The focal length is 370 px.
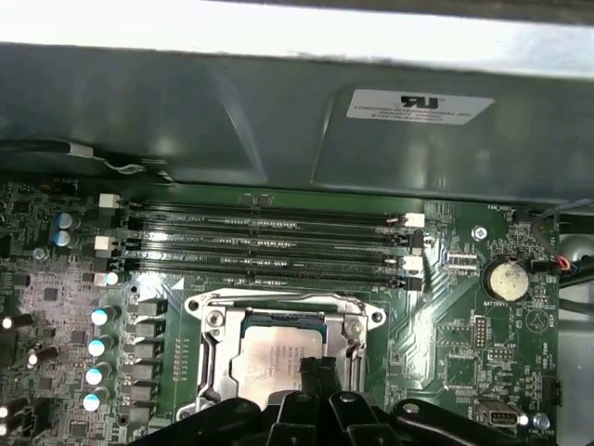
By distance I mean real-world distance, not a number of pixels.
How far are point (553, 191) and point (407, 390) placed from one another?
0.12m

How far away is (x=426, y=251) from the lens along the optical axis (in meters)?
0.19

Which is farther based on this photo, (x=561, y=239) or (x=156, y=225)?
(x=561, y=239)

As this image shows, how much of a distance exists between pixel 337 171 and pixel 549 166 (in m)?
0.07

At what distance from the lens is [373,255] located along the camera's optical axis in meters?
0.19

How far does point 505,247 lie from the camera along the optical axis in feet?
0.64

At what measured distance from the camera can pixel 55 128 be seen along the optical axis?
12.5 centimetres

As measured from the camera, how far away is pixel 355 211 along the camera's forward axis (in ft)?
0.63

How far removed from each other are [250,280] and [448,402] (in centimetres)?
12.1

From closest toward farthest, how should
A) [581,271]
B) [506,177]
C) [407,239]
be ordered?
[506,177]
[407,239]
[581,271]

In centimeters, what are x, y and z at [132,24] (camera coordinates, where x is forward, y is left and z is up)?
(4.4, 2.0, 2.5)

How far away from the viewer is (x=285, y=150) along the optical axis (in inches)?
4.93

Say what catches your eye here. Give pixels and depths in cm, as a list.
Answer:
- cpu (264, 364): 18.2 cm
- coin battery (509, 276): 18.7 cm

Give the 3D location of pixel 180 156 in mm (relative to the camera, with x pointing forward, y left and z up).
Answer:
(153, 48, 30)

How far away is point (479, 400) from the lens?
0.616ft

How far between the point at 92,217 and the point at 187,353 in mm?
87

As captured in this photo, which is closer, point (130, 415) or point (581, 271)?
point (130, 415)

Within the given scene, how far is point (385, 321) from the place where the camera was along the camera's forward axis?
0.19m
